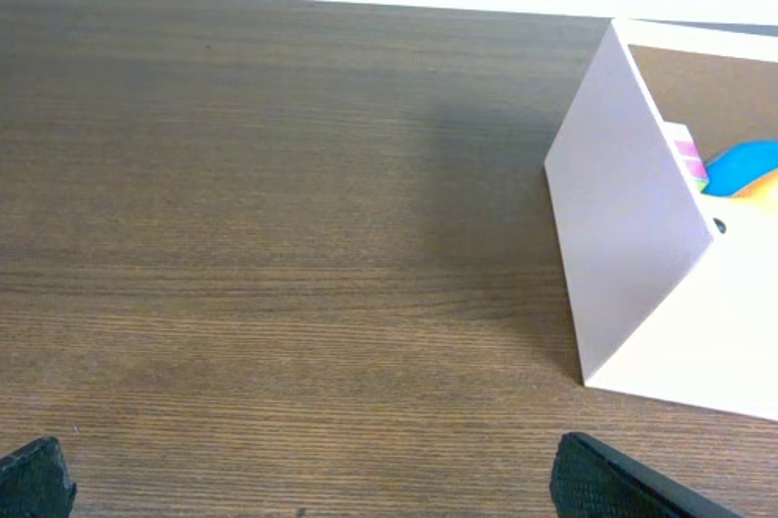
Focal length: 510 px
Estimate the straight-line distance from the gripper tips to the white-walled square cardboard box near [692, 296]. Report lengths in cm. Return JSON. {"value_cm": 17.9}
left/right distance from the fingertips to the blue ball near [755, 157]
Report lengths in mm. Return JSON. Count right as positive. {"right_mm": 232}
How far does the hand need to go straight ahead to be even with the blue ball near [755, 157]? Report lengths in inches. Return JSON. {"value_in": 7.8}
